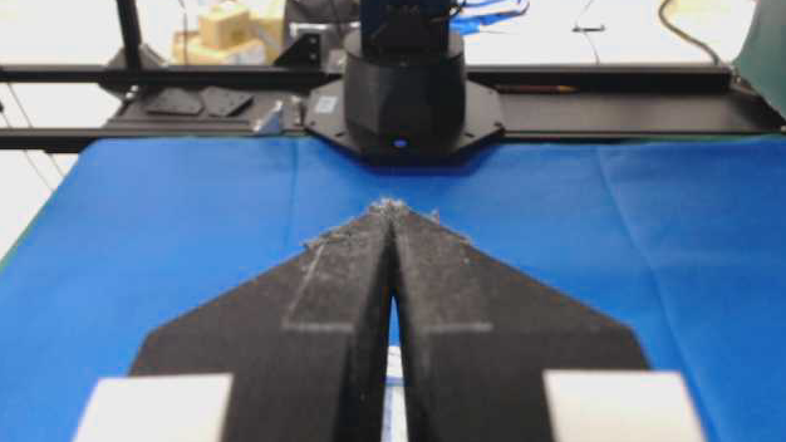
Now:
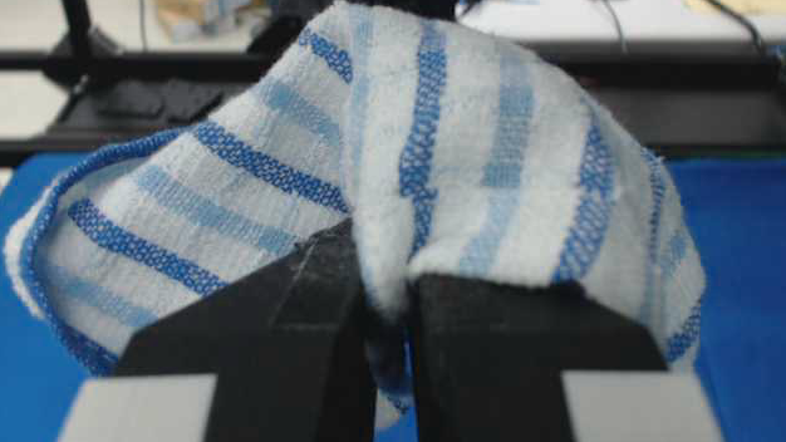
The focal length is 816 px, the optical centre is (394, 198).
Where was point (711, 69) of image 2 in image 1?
[672, 78]
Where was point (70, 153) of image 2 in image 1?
[126, 139]
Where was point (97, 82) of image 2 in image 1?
[145, 90]
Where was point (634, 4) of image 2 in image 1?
[610, 35]
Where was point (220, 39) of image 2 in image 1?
hidden
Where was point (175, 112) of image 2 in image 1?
[213, 111]
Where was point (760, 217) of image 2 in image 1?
[706, 183]
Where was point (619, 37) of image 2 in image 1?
[596, 61]
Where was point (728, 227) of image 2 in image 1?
[679, 190]
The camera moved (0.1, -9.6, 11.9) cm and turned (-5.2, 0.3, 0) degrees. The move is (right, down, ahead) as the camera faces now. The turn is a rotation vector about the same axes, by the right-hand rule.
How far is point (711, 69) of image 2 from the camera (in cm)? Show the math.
In image 1: (672, 78)
Lens distortion: small
Corrected for the turn = (672, 78) rotated by (5.2, -0.3, 0) degrees = (672, 1)
Disparity in y = 1 - 69 = -68 px
Pixels from centre = 1 - 198 = -197 px
Depth = (focal length · move down - pixels from centre · move ahead) / disparity = (816 · (-9.6) - (-197) · 11.9) / (-68) = (-7833.6 - (-2344.3)) / (-68) = -5489.3 / (-68) = 80.7 cm
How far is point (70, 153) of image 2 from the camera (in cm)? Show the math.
In image 1: (126, 139)
Lens distortion: small
Corrected for the turn = (126, 139) rotated by (5.2, -0.3, 0) degrees = (118, 64)
Disparity in y = 64 - 153 = -89 px
Pixels from centre = 64 - 198 = -134 px
Depth = (focal length · move down - pixels from centre · move ahead) / disparity = (816 · (-9.6) - (-134) · 11.9) / (-89) = (-7833.6 - (-1594.6)) / (-89) = -6239 / (-89) = 70.1 cm
